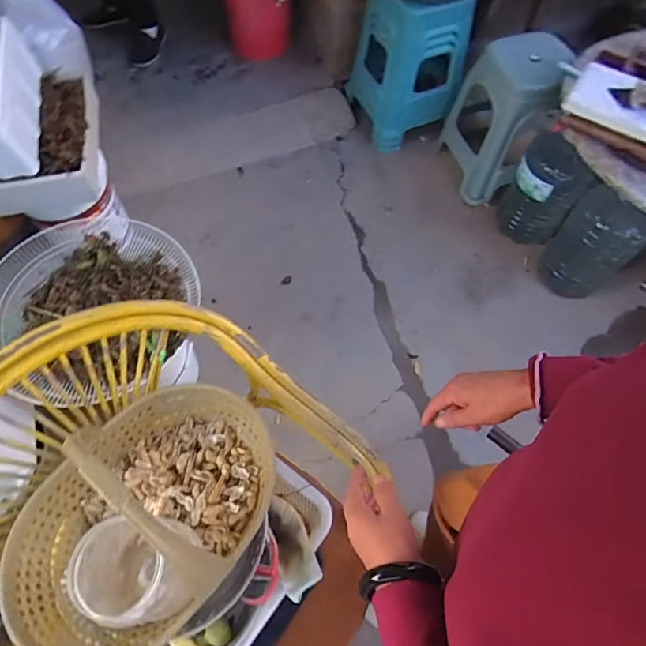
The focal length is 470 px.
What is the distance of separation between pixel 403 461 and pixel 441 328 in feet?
1.50

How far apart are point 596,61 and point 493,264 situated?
64.2 centimetres

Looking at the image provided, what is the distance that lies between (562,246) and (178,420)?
4.281ft

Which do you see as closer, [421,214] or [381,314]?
[381,314]

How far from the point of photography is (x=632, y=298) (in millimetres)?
1533

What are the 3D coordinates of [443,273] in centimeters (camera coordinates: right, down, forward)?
(41.9, -17.2, 162.1)

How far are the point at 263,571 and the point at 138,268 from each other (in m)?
0.74

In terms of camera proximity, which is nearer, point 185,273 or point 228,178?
point 185,273

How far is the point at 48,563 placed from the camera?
2.300 ft

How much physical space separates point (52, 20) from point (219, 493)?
1.66m

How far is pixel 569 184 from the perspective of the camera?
1.41 metres

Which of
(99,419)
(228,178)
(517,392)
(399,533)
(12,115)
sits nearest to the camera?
(399,533)

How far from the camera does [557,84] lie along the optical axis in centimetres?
139.7

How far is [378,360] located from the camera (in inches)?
58.24

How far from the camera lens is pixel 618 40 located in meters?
1.40

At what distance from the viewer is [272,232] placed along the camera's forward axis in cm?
166.1

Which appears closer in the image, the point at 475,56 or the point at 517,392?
the point at 517,392

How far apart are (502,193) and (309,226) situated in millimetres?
708

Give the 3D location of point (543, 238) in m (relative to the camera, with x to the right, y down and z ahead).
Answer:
(0.773, -0.297, 1.630)

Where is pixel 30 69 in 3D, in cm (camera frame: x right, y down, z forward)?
(-77.8, -67.5, 123.8)

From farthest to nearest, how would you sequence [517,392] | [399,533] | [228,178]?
[228,178] → [517,392] → [399,533]

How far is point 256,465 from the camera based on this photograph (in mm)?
788

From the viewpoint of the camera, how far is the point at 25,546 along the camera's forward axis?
68.0cm
